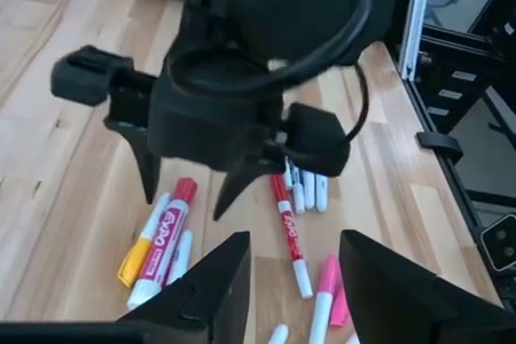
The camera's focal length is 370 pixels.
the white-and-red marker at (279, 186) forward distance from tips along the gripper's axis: 23.5 centimetres
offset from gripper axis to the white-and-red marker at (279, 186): right 0.2 centimetres, down 6.7 centimetres
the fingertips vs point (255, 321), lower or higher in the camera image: higher
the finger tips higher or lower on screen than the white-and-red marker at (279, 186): lower
